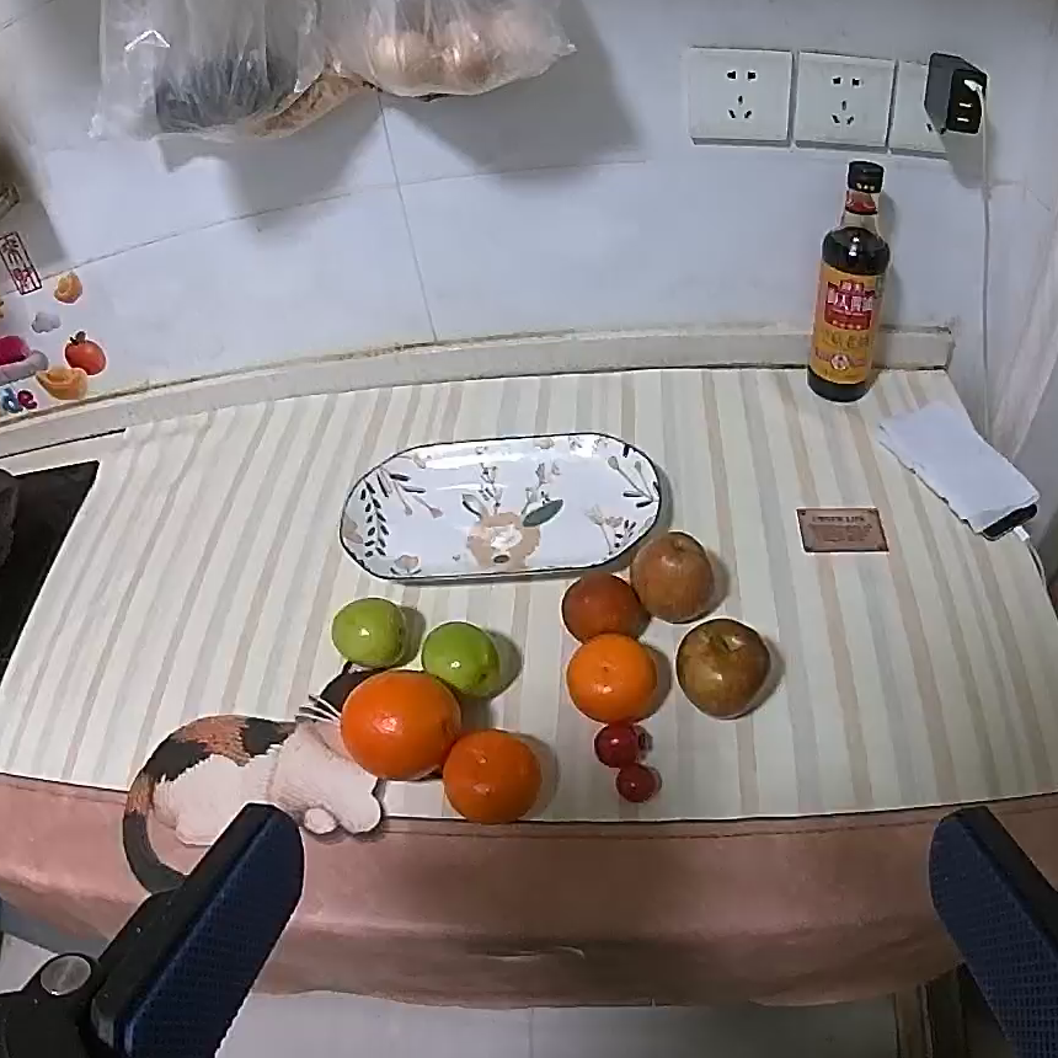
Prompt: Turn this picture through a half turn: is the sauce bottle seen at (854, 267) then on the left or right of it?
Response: left

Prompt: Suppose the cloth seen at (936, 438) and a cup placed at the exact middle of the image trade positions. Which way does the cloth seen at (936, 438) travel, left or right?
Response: left

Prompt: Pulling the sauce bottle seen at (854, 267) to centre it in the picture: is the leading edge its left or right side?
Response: left

